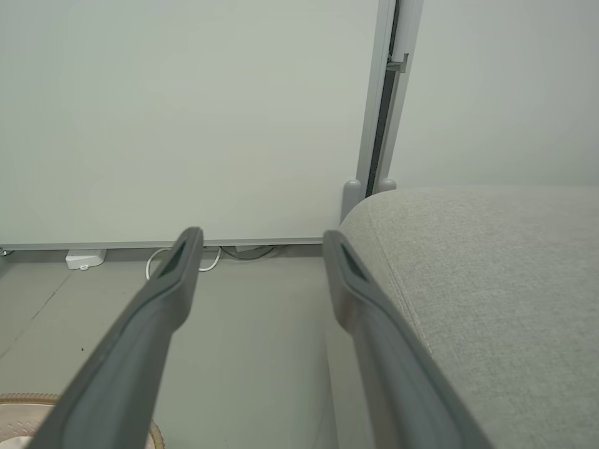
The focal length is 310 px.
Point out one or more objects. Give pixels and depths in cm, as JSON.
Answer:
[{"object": "seat", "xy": [524, 287], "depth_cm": 25.9}]

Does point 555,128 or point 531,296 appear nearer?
point 531,296

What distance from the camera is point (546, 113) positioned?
667 millimetres

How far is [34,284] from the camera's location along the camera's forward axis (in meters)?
0.71

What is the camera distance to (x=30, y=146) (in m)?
0.59

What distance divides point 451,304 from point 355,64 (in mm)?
495

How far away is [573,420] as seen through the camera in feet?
0.57

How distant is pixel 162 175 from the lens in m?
0.66

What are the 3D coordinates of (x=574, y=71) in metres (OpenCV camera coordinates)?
(0.539, -0.301, 0.622)

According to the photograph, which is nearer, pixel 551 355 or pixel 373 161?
pixel 551 355

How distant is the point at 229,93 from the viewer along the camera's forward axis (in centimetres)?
58.7

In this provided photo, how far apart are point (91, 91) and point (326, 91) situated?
46.9 centimetres

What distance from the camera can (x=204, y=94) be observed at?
0.58 meters

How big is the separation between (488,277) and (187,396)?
0.50 meters

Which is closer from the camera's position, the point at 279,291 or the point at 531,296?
the point at 531,296

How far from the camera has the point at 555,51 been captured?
599 mm

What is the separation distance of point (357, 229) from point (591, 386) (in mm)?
257

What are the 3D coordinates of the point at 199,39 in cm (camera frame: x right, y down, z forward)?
(-18.2, -33.9, 53.1)
